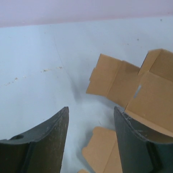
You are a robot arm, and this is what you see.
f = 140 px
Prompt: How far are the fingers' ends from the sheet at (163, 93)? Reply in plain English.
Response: The fingertips are 18.1 cm from the sheet at (163, 93).

